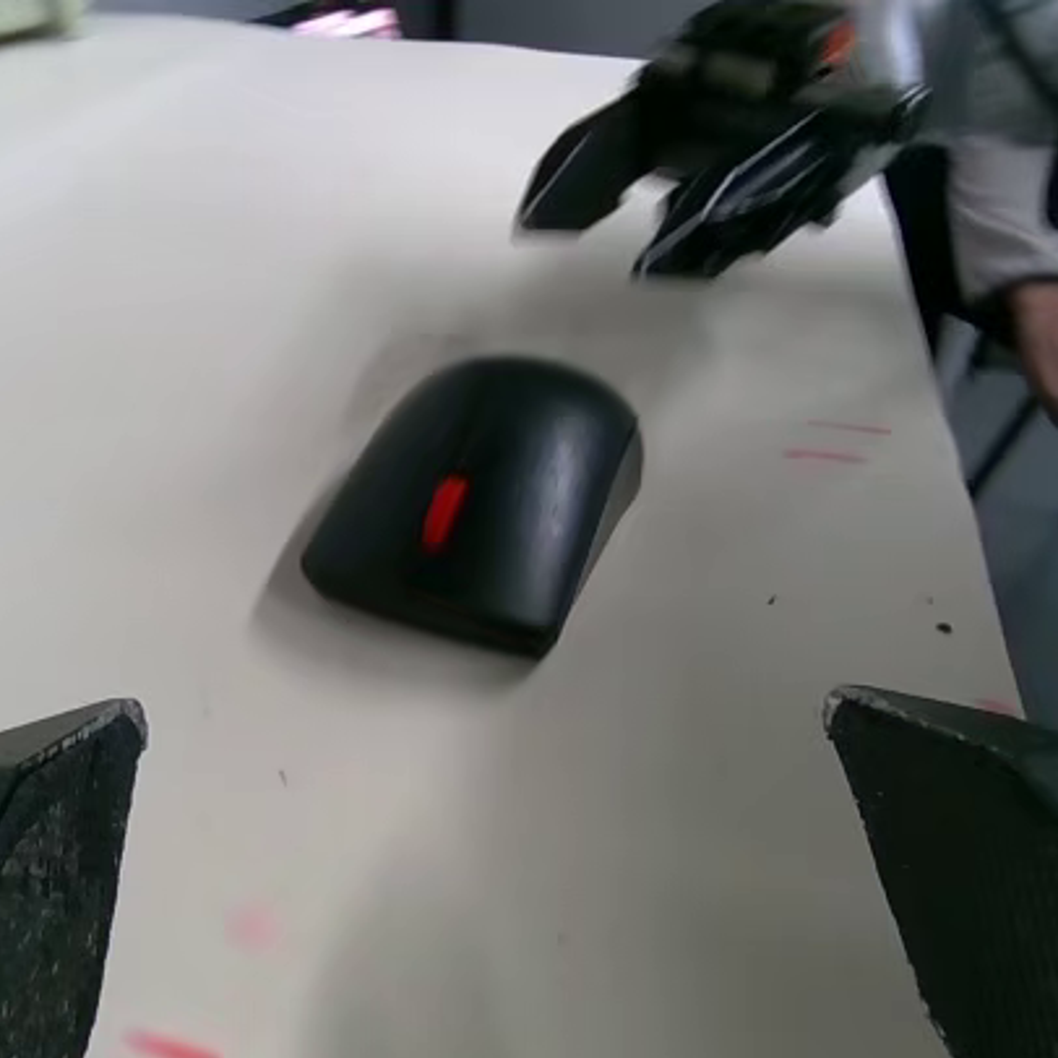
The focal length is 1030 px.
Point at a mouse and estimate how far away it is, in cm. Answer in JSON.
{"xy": [470, 522], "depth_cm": 21.4}
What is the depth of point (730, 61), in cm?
28.2
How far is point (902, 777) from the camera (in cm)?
8.8
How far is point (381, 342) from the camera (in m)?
0.327
